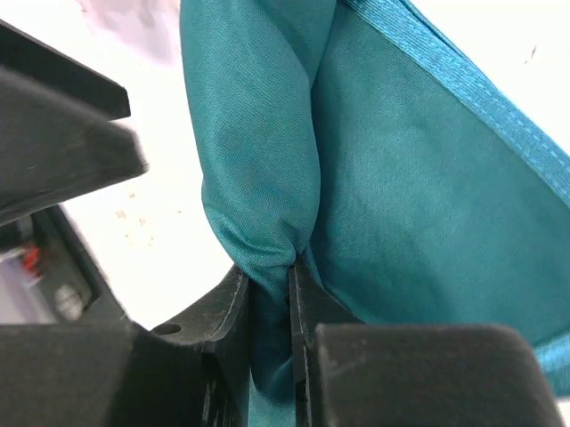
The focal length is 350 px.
Checking point (444, 284) against point (525, 117), the one with less depth is point (525, 117).
Along the viewing axis, point (66, 269) lies beyond point (230, 254) by 153 mm.
Point (479, 58) lies at a distance from point (66, 269) of about 298 mm.
Along the camera's viewing axis, point (531, 134) is 96 mm out.
In camera coordinates, point (548, 115) has a depth of 94 mm.
The distance separating point (525, 117) and point (444, 284) is roughly 57 mm.
